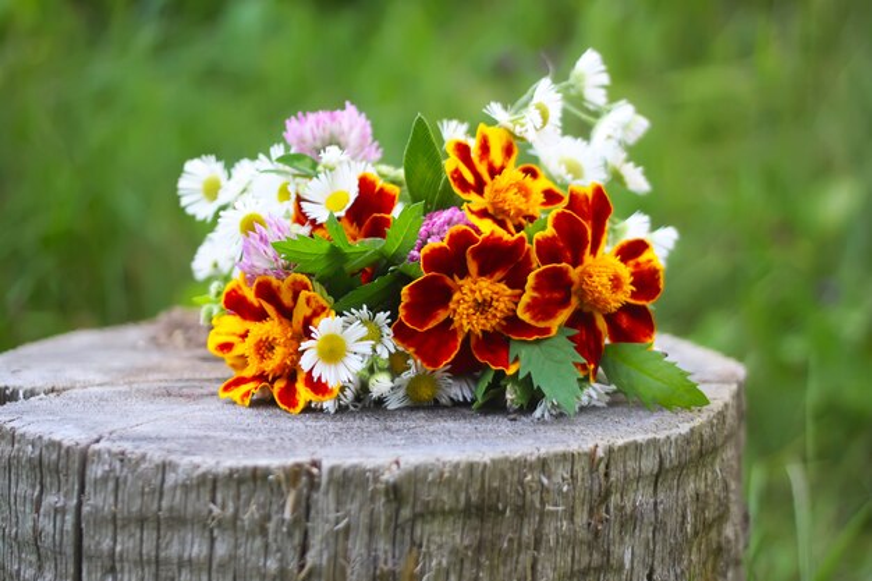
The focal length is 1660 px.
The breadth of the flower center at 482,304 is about 0.9 inches.
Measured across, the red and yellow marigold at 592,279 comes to 1.8 inches.
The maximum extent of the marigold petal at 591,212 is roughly 0.9 inches.
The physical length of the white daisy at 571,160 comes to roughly 1.0 inches.
